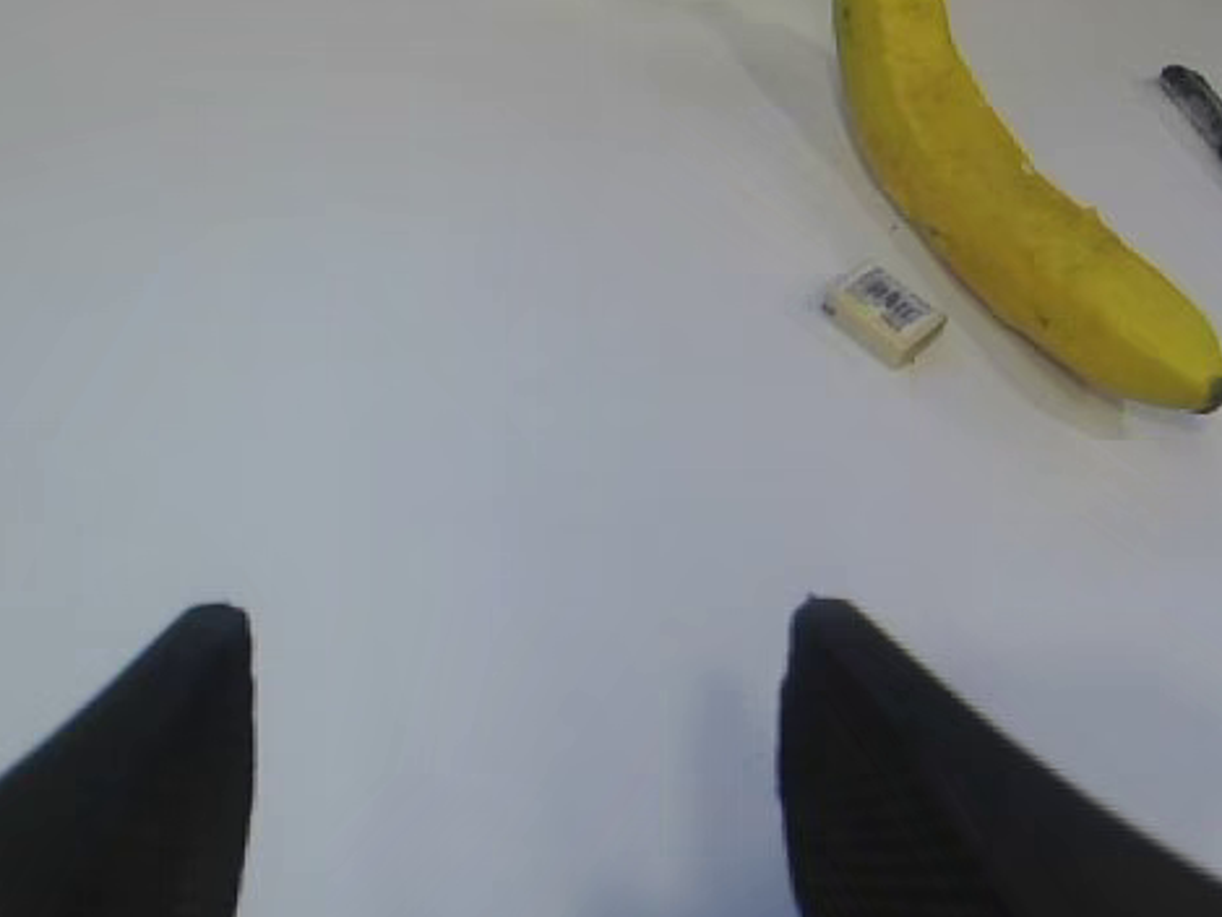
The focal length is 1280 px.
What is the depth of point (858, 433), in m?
0.395
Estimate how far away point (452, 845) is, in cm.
32.6
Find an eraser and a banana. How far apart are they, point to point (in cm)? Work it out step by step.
Eraser: pixel (871, 306), depth ≈ 40.6 cm
Banana: pixel (1027, 248), depth ≈ 39.3 cm
Offset across the image ≈ 4.6 cm
Depth offset = 40.6 - 39.3 = 1.3 cm
Distance = √(offset across the image² + depth offset²) = √(4.6² + 1.3²) = 4.8 cm
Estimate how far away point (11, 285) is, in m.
0.433
